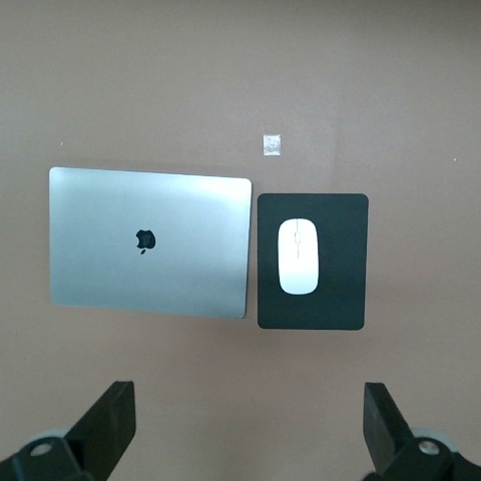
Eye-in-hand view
(1) What left/right and up/down correction puts the mouse dead ahead of the jaws?
Solution: Translate 4.3 centimeters right and 4.3 centimeters up.
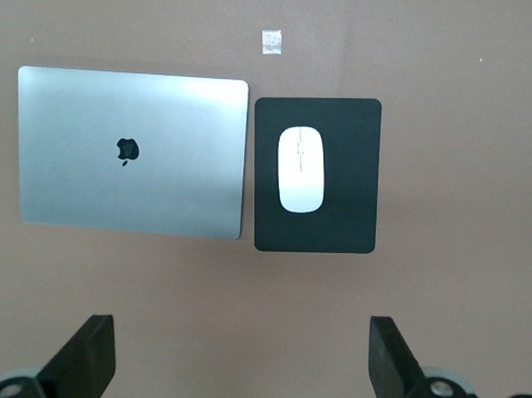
(2) What left/right and up/down correction puts the laptop dead ahead of the jaws?
Solution: Translate 17.4 centimeters left and 4.1 centimeters up.
